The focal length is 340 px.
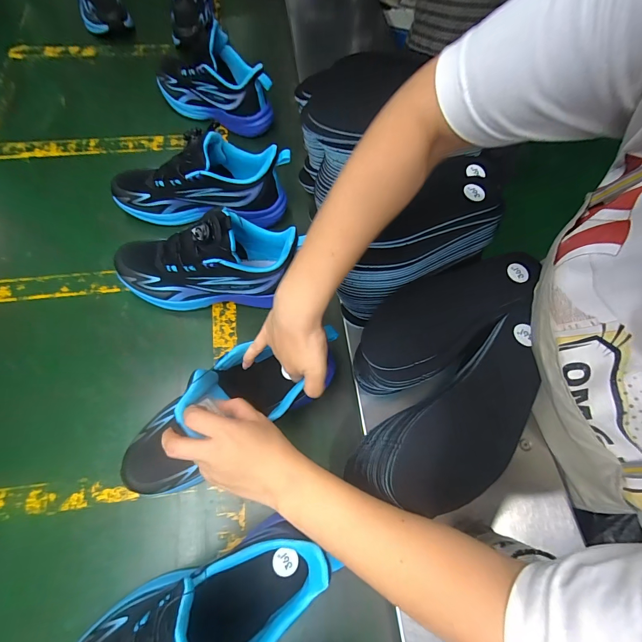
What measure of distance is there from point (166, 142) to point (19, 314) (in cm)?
39.2

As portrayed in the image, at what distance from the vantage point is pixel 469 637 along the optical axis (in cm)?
19.9

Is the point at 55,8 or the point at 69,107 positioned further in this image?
the point at 55,8

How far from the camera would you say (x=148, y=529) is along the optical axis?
40.0 centimetres

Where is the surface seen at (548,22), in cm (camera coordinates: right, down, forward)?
(12.9, -16.9, 18.9)

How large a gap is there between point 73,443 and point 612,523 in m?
0.725

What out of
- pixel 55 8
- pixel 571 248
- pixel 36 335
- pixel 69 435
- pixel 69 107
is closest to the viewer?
pixel 571 248

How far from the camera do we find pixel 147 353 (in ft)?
1.604

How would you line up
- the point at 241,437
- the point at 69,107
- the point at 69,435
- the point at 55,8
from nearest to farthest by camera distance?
the point at 241,437 < the point at 69,435 < the point at 69,107 < the point at 55,8

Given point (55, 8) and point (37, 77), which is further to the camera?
point (55, 8)

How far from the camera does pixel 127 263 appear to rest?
48.0 cm

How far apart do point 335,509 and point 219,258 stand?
30.2cm

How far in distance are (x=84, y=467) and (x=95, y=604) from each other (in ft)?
0.481

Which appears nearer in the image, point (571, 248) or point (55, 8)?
point (571, 248)

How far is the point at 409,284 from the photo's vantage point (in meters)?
0.424

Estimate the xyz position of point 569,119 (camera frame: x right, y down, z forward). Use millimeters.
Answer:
(156, -126, 211)

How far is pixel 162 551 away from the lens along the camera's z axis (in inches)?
15.38

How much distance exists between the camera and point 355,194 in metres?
0.261

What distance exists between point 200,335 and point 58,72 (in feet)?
2.160

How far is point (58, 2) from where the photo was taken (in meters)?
0.886

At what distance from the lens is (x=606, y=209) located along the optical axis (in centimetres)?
20.1

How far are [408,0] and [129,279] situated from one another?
1.293 metres

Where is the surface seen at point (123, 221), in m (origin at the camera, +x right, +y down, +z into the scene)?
(-0.337, -0.169, 0.571)
